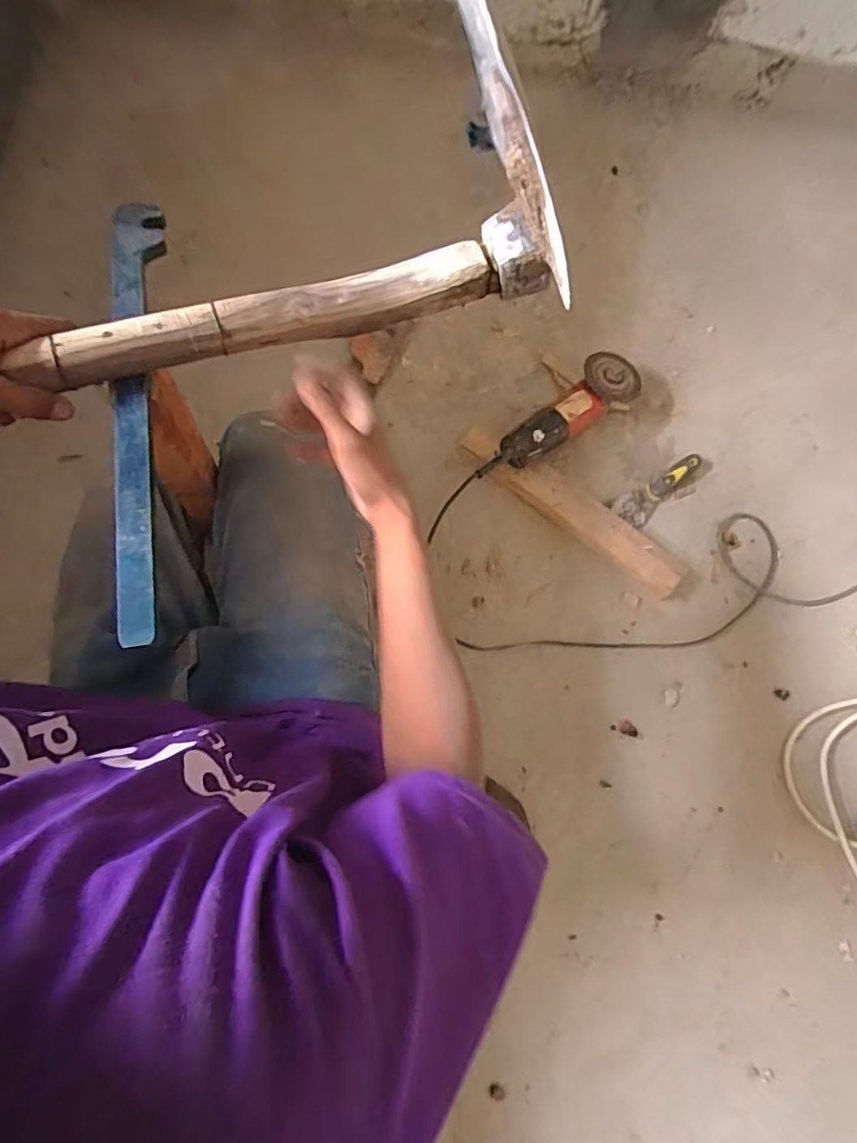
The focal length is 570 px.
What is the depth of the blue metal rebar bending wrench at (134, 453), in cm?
43.2
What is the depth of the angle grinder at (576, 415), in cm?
93.2
